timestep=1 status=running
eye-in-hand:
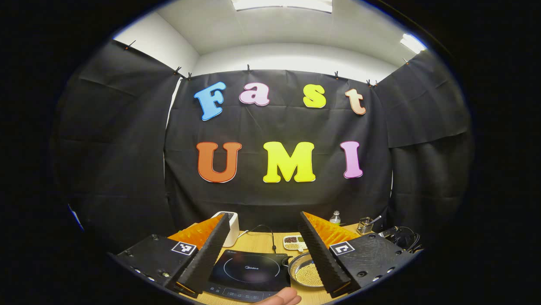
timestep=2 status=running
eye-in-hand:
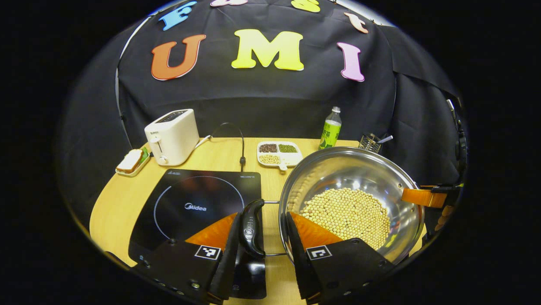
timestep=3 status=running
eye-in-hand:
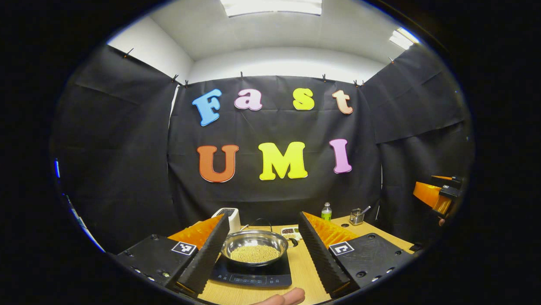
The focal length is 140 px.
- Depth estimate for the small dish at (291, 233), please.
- 633 millimeters
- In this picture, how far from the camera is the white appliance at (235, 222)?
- 626 millimeters
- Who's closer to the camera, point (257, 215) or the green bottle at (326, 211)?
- the green bottle at (326, 211)
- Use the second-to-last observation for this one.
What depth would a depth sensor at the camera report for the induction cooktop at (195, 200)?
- 234 millimeters
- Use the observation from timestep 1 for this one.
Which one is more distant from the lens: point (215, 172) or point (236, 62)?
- point (236, 62)
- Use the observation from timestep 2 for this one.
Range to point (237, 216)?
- 126 millimeters
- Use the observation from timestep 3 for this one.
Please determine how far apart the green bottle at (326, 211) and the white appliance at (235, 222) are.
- 491 millimeters
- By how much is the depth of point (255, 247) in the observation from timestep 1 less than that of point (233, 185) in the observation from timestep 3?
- 382 millimeters
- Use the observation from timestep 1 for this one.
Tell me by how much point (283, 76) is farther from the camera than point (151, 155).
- 324 millimeters
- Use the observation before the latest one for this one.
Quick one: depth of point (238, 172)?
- 338 millimeters
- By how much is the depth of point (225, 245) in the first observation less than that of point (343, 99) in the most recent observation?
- 589 millimeters
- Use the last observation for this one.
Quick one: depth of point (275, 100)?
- 1049 millimeters
